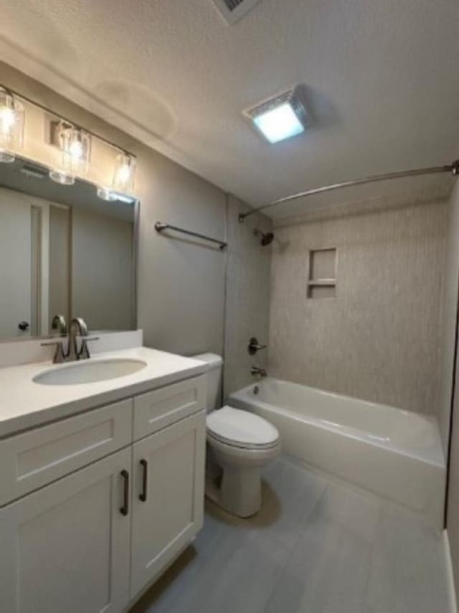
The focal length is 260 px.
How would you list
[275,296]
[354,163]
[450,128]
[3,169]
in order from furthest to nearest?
1. [275,296]
2. [354,163]
3. [450,128]
4. [3,169]

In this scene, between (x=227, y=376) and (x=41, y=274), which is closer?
(x=41, y=274)

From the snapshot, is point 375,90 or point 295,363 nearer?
point 375,90

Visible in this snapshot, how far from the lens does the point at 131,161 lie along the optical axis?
1415 millimetres

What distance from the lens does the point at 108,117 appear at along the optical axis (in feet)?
4.28

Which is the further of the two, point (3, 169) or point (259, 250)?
point (259, 250)

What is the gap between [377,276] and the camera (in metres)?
2.16

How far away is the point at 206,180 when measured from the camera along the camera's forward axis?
6.34 ft

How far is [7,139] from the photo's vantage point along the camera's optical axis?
3.39 ft

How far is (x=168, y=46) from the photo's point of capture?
927 millimetres

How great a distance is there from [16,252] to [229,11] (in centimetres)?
114

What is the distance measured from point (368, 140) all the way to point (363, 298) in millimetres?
1223

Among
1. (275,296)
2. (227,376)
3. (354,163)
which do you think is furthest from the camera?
(275,296)

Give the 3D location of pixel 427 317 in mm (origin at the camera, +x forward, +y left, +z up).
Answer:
(1974, -1475, -86)

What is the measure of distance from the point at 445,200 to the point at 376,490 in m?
2.03

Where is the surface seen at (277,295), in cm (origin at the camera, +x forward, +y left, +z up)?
(271, -50, 12)

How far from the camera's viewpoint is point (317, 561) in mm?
1218

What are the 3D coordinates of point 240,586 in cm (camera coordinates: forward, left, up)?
(109, -5, -115)

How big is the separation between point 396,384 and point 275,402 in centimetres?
105

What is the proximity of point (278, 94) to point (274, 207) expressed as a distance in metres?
1.35

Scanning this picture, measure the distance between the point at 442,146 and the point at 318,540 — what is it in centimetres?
217

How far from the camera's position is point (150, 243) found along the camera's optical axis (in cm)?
159

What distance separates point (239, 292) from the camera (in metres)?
2.32
